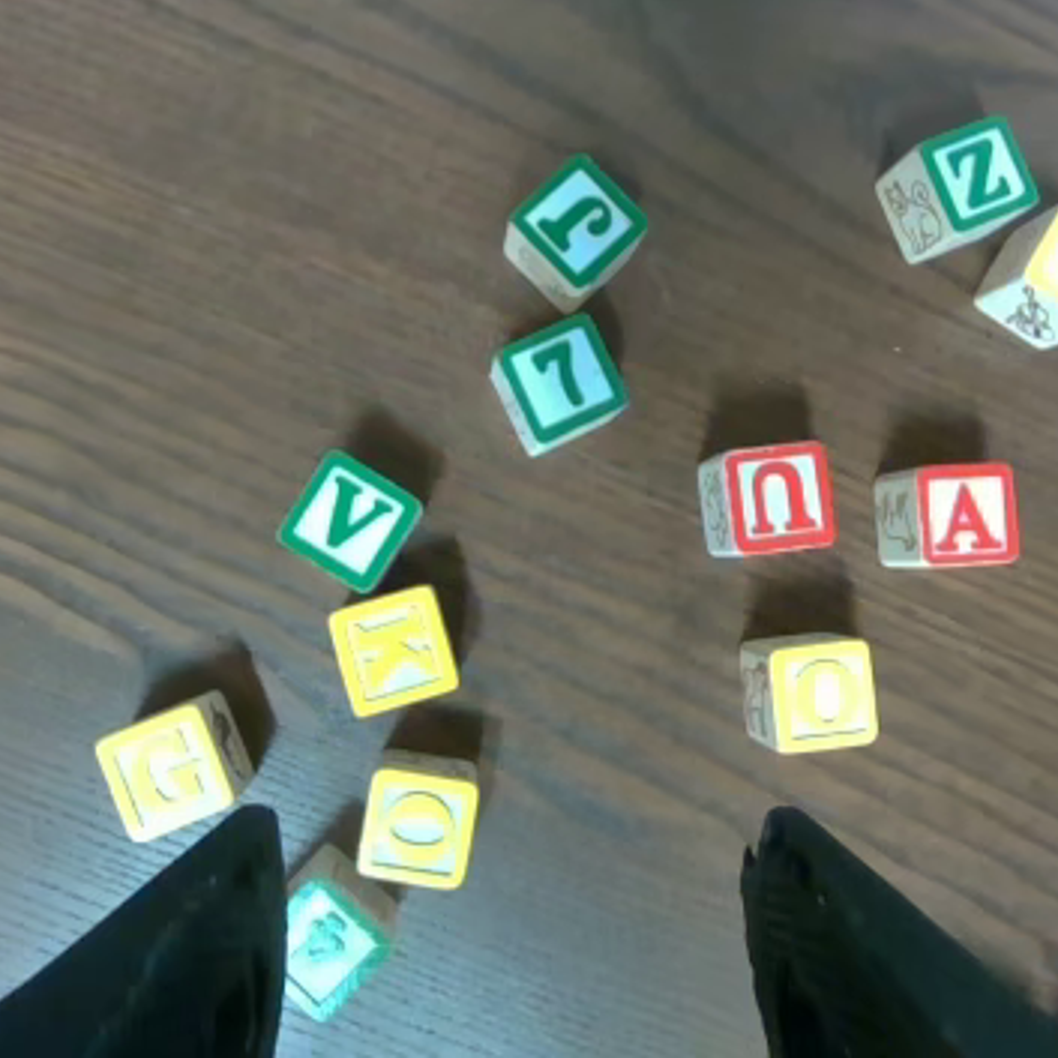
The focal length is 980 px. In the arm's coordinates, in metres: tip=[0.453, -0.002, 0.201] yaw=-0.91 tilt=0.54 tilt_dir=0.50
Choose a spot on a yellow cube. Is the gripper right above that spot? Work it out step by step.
Yellow cube: pixel (388, 633)
Where the gripper would land: (447, 689)
Gap right in the picture ≈ -0.016 m
Gap up in the picture ≈ 0.015 m
Picture right, in the arm's axes = (cos(yaw), sin(yaw)) = (cos(-0.91), sin(-0.91)) = (0.614, -0.790)
Picture up, in the arm's axes = (-sin(yaw), cos(yaw)) = (0.790, 0.614)
Move = gap right × picture right + gap up × picture up = -0.016 × (0.614, -0.790) + 0.015 × (0.790, 0.614) = (0.002, 0.022) m
Goal = tip + move = (0.453, -0.002) + (0.002, 0.022) = (0.455, 0.020) m
Distance to move = √(0.002² + 0.022²) = 0.022 m
Lined up (within 0.02 m)? 0.022 ≥ 0.02, so no
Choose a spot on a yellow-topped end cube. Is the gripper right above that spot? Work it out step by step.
Yellow-topped end cube: pixel (421, 813)
Where the gripper would land: (447, 689)
Gap right in the picture ≈ -0.007 m
Gap up in the picture ≈ -0.034 m
Picture right, in the arm's axes = (cos(yaw), sin(yaw)) = (cos(-0.91), sin(-0.91)) = (0.614, -0.790)
Picture up, in the arm's axes = (-sin(yaw), cos(yaw)) = (0.790, 0.614)
Move = gap right × picture right + gap up × picture up = -0.007 × (0.614, -0.790) + (-0.034) × (0.790, 0.614) = (-0.031, -0.015) m
Goal = tip + move = (0.453, -0.002) + (-0.031, -0.015) = (0.422, -0.017) m
Distance to move = √((-0.031)² + (-0.015)²) = 0.034 m
Lined up (within 0.02 m)? 0.034 ≥ 0.02, so no
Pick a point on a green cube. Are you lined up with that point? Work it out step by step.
Green cube: pixel (355, 517)
Where the gripper would land: (447, 689)
Gap right in the picture ≈ -0.026 m
Gap up in the picture ≈ 0.048 m
Picture right, in the arm's axes = (cos(yaw), sin(yaw)) = (cos(-0.91), sin(-0.91)) = (0.614, -0.790)
Picture up, in the arm's axes = (-sin(yaw), cos(yaw)) = (0.790, 0.614)
Move = gap right × picture right + gap up × picture up = -0.026 × (0.614, -0.790) + 0.048 × (0.790, 0.614) = (0.022, 0.050) m
Goal = tip + move = (0.453, -0.002) + (0.022, 0.050) = (0.475, 0.048) m
Distance to move = √(0.022² + 0.050²) = 0.055 m
Lined up (within 0.02 m)? 0.055 ≥ 0.02, so no
